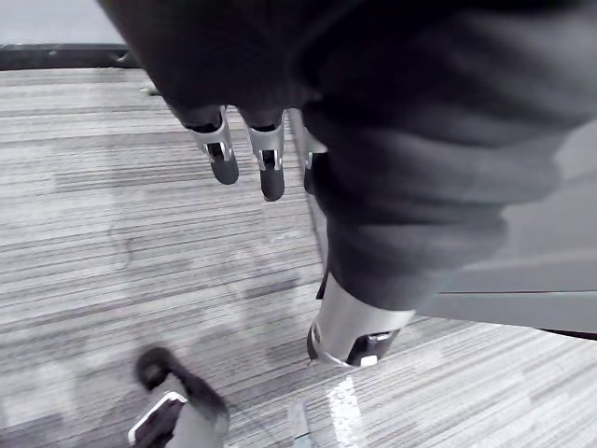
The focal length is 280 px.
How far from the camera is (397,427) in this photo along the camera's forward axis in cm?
63.2

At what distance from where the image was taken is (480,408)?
2.325 feet

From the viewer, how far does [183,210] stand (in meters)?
0.571

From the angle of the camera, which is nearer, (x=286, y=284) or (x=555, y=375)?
(x=286, y=284)

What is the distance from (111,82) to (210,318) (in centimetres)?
51.9

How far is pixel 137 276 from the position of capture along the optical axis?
0.530 meters

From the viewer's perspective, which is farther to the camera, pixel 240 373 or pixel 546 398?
pixel 546 398

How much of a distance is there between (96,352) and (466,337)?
0.817 m

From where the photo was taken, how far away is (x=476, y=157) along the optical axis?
0.053 metres

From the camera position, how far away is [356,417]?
603mm

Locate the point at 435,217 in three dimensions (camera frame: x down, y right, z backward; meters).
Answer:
(-0.003, 0.029, -0.063)

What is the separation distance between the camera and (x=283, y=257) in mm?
608

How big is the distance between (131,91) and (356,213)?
0.697m

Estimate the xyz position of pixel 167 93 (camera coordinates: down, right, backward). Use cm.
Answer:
(-3.8, -3.8, -7.7)

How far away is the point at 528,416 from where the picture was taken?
0.751 meters

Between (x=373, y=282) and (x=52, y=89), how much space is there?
75.0 cm

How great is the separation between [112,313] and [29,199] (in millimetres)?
253

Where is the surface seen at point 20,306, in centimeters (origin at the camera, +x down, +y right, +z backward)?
(12.4, -48.5, -47.6)

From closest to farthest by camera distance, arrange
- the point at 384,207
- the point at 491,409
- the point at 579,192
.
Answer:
the point at 384,207 → the point at 579,192 → the point at 491,409

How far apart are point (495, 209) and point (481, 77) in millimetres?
31

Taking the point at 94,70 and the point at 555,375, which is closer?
the point at 94,70

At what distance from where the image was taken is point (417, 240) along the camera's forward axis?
0.066 meters

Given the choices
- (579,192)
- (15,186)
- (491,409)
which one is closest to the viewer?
(579,192)
